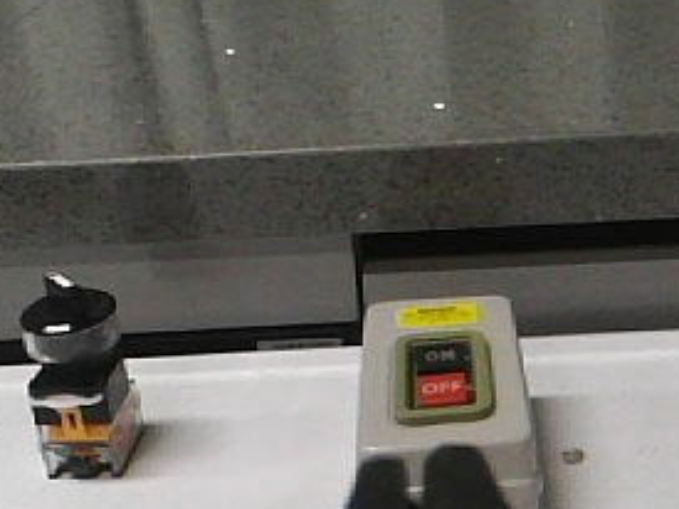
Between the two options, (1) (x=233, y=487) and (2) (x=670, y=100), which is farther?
(2) (x=670, y=100)

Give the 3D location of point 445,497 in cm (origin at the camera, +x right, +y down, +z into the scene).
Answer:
(0.9, 2.0, 10.1)

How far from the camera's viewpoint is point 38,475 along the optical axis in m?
0.478

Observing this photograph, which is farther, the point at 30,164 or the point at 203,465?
the point at 30,164

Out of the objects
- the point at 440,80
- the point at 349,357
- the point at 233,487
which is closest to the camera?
the point at 233,487

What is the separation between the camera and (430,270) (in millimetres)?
538

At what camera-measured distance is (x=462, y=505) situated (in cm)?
9.9

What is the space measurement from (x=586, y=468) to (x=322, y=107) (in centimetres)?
21.1

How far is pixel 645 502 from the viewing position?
0.427m

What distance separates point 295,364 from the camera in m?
0.538

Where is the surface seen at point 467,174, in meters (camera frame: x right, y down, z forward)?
(0.054, -0.034, 0.506)

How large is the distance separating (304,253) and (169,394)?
84mm

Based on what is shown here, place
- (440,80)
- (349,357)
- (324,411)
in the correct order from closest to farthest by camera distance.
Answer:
(324,411), (349,357), (440,80)

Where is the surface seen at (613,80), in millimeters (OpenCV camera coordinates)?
(129, -82, 565)

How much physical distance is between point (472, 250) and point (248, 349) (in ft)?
0.372

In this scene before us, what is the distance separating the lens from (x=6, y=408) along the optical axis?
526 millimetres

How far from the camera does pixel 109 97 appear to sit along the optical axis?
1.972ft

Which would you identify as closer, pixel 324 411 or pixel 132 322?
pixel 324 411

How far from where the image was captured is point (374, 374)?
43.0 cm

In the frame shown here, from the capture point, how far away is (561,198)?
1.664 ft

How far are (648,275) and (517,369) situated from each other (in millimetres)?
135

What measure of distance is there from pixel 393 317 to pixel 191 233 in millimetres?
110

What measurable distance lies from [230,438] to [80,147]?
14.6 cm
